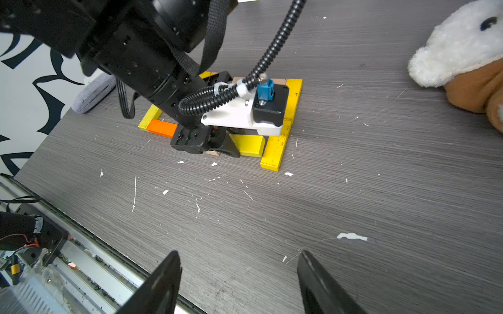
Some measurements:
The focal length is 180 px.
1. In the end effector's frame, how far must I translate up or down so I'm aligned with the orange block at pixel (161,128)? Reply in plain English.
You'd move 2.8 cm down.
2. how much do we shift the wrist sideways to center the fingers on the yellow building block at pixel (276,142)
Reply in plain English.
5.2 cm to the right or so.
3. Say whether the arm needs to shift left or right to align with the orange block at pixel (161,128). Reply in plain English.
For the orange block at pixel (161,128), it's left.
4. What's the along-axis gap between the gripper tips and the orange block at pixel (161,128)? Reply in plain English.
30.7 cm more.
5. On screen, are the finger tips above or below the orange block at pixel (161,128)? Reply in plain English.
The finger tips appear below the orange block at pixel (161,128) in the picture.
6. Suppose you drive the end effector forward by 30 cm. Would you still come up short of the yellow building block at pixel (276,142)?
no
